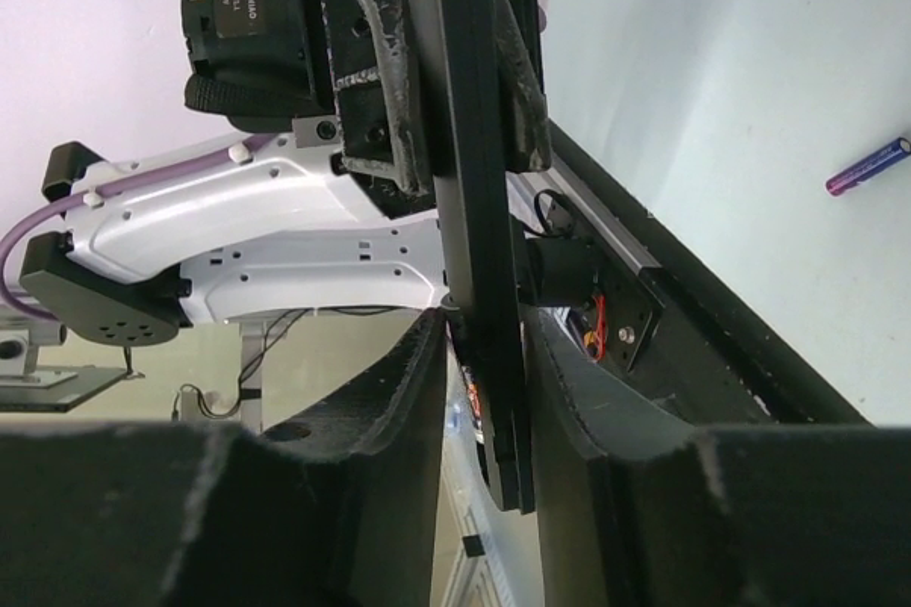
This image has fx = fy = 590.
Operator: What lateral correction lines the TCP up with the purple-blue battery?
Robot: Right 194 mm.
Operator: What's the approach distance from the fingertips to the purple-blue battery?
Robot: 131 mm.
